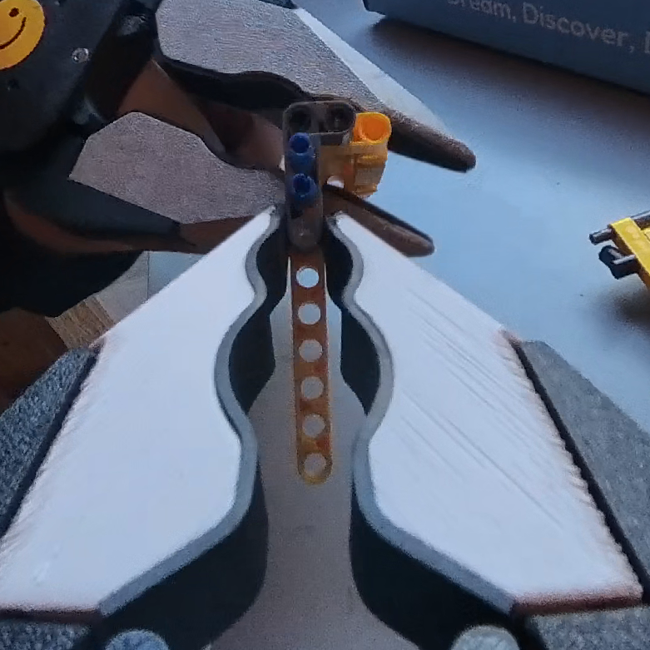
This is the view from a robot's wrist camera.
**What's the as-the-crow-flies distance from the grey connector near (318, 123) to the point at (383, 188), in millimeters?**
Around 208 millimeters, point to point.

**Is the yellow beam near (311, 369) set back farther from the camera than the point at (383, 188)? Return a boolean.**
false

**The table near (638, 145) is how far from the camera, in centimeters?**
About 31.4 centimeters from the camera.

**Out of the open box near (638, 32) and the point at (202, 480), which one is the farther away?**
It's the open box near (638, 32).

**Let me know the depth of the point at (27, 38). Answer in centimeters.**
19.6 centimeters from the camera.

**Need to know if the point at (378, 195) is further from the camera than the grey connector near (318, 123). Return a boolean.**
true

